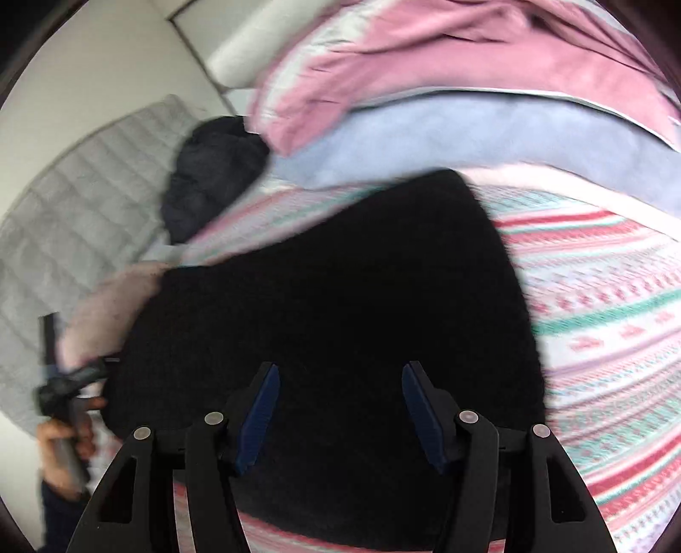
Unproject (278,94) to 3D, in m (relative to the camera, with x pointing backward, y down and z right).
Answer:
(-0.306, -0.305, -0.096)

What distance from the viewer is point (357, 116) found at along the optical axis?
1.089 feet

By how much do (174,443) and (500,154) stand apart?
37.2 centimetres

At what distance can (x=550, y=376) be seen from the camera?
0.490 ft

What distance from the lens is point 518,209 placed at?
25.1cm

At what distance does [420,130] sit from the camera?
0.938ft

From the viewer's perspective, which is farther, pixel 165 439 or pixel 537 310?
pixel 537 310

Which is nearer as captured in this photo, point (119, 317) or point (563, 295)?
point (563, 295)

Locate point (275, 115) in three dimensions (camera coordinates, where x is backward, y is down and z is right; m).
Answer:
(-0.334, -0.281, -0.104)

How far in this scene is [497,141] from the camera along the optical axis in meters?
0.231

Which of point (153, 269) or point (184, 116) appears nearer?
point (153, 269)

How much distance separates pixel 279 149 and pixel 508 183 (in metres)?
0.345

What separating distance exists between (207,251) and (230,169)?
23.1cm

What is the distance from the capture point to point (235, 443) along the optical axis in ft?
0.211

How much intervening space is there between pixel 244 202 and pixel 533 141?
0.618 metres

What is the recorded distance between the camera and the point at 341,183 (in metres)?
0.405

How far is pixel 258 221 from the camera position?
0.504 meters
